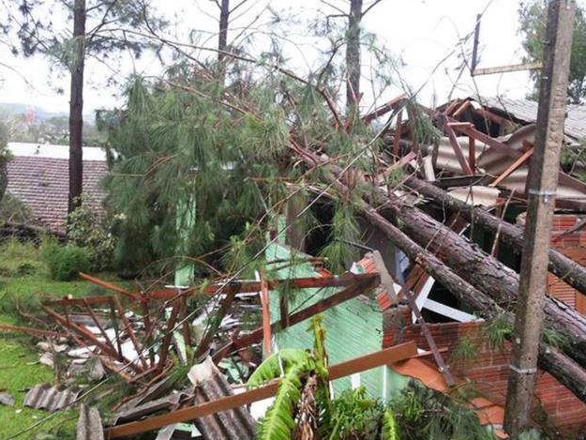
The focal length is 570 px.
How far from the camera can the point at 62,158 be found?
22.0 meters

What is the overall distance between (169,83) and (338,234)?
2.44 meters

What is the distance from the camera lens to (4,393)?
242 inches

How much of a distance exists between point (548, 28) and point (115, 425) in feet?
14.4

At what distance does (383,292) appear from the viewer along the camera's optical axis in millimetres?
4622

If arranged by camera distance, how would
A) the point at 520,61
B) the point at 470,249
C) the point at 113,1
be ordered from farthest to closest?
1. the point at 113,1
2. the point at 470,249
3. the point at 520,61

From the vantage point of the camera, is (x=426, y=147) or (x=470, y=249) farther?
(x=426, y=147)

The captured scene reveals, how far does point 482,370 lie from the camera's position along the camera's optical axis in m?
4.84

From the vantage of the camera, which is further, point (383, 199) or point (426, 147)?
point (426, 147)

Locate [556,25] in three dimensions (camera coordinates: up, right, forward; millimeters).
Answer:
(825, 1117, 2479)

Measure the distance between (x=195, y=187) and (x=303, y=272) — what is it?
140cm

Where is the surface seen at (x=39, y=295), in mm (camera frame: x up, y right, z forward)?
(-1075, -3581, 7869)

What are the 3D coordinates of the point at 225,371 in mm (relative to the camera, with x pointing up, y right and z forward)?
(-1700, -762, 6374)

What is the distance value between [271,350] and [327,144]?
6.29ft

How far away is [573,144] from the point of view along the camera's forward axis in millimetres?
5987

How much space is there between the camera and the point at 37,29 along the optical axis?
1439 cm

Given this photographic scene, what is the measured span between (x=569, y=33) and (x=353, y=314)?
3203 mm

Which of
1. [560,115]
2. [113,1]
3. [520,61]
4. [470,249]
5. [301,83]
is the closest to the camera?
[560,115]

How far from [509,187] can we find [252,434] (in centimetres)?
329

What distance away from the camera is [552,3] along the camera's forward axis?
98.0 inches

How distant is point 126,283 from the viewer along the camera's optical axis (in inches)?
447

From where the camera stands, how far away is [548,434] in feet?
11.2

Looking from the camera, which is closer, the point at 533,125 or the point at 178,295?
the point at 178,295
